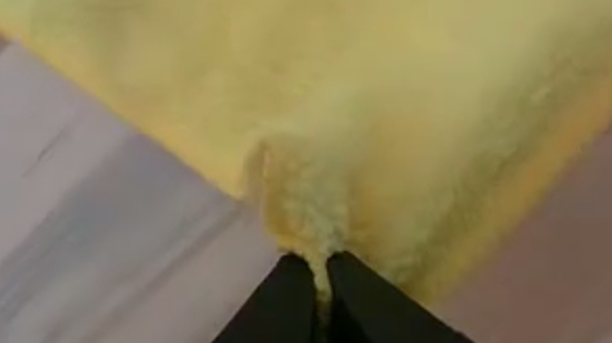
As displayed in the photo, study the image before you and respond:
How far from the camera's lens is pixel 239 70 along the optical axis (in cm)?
17.7

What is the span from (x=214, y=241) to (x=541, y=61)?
0.10 m

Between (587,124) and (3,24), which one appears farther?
(3,24)

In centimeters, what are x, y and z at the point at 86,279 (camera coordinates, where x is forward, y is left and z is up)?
(20.0, 6.7, -3.3)

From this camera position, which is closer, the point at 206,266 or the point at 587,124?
the point at 587,124

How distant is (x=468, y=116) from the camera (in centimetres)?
15.4

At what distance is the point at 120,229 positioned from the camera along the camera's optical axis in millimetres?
197

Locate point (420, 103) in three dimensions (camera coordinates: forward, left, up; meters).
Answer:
(0.156, -0.025, 0.015)

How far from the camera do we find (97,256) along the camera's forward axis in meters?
0.20

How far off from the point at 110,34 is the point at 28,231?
0.215 feet

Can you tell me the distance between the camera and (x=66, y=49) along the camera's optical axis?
18.6 centimetres

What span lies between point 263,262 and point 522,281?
7.2cm

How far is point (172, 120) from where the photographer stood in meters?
0.19

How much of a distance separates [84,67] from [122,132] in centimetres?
2.1

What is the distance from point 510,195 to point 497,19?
0.04 meters

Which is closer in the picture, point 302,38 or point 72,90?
point 302,38

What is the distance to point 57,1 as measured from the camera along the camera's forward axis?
182 millimetres

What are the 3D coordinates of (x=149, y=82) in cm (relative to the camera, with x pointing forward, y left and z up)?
(18.5, 4.4, 2.5)

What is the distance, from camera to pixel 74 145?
0.20 m

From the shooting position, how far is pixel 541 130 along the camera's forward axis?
0.16m

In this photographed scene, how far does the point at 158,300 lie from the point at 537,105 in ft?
0.39
